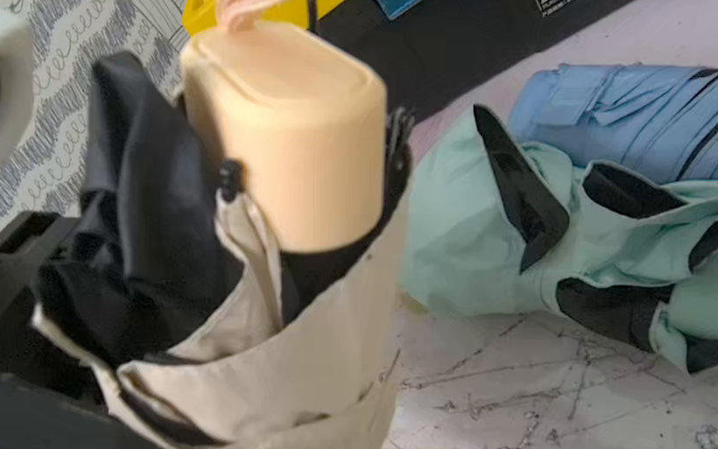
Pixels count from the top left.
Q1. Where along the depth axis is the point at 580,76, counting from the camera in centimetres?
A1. about 38.8 cm

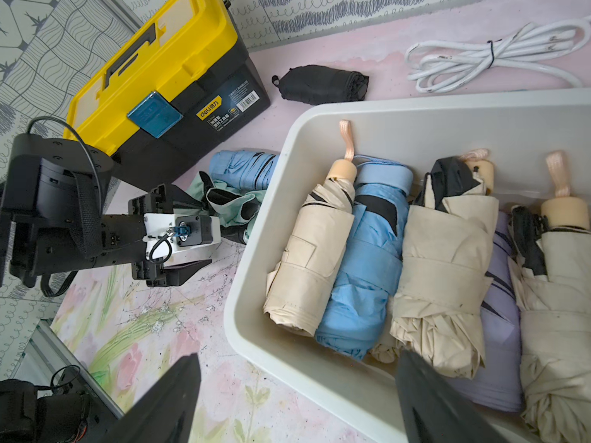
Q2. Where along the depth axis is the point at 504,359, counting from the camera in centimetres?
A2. about 20.7 cm

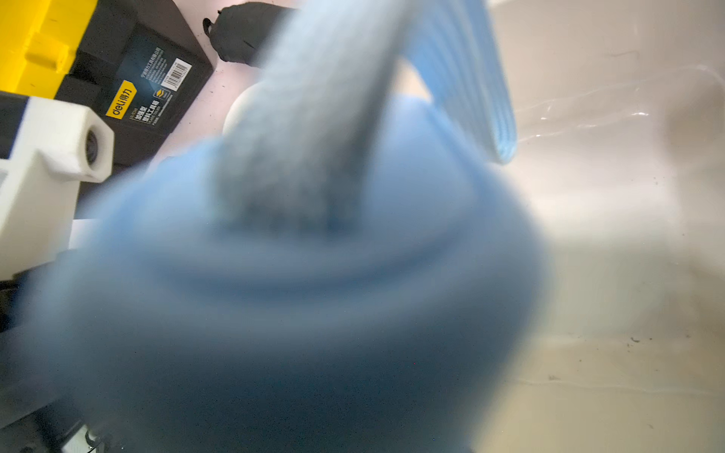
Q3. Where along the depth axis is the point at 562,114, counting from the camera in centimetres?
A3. about 20.6 cm

